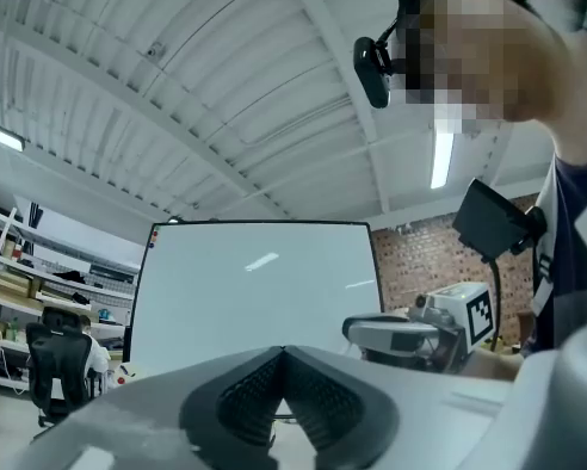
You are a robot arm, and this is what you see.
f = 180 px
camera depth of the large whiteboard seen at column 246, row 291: 0.71 m
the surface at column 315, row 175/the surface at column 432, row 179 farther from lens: the surface at column 315, row 175
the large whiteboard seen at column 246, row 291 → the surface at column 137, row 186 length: 2.44 m
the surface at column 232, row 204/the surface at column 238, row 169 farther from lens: the surface at column 232, row 204
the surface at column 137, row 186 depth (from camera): 1.92 m
